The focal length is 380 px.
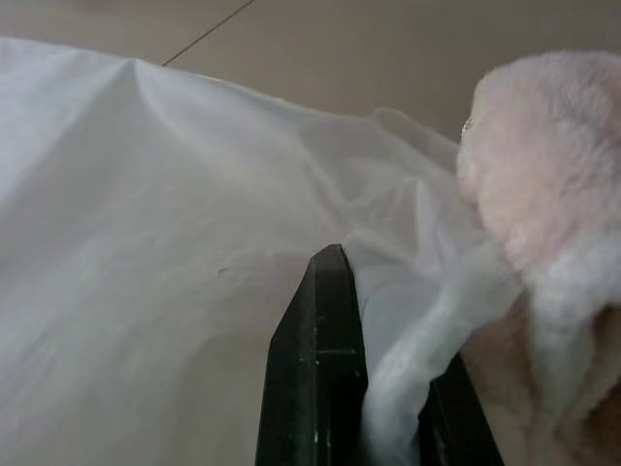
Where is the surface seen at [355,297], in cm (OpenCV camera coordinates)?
(0.8, 1.1, 7.0)

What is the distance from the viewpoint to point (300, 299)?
2.95 inches

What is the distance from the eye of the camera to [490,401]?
0.068m

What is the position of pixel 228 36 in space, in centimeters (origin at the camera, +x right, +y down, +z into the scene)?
(-5.4, -13.0, 24.8)

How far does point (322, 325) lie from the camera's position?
0.211 feet

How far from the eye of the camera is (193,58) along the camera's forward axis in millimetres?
227

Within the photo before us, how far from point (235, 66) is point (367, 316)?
210 millimetres

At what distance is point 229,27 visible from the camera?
0.831 ft

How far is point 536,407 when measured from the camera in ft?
0.225

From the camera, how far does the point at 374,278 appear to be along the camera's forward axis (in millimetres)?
76

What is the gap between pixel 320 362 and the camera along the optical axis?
59 millimetres

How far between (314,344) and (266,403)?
0.012 metres

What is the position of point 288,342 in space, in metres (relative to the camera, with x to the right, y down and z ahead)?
(-0.004, 0.018, 0.065)

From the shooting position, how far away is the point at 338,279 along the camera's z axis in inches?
2.91
